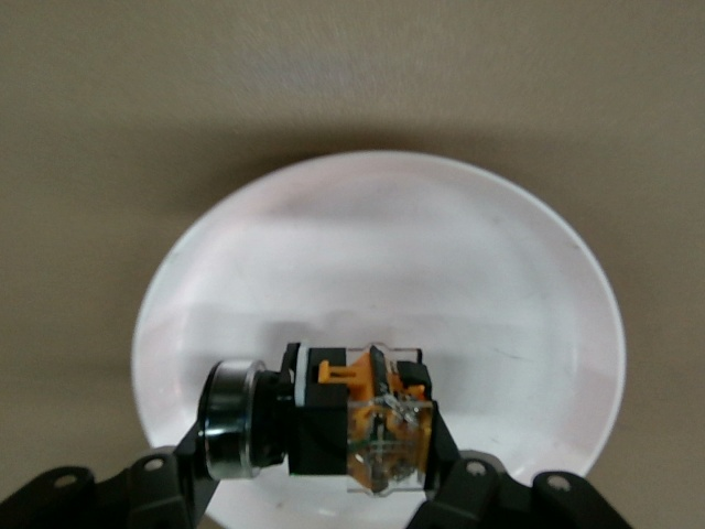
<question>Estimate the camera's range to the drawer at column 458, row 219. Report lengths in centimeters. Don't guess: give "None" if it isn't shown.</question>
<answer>None</answer>
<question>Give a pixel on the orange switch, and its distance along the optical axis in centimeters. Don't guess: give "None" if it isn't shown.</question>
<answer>column 359, row 424, 11.4 centimetres</answer>
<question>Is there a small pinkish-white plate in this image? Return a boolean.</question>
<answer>true</answer>
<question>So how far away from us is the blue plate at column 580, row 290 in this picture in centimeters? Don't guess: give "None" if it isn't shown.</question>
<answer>None</answer>
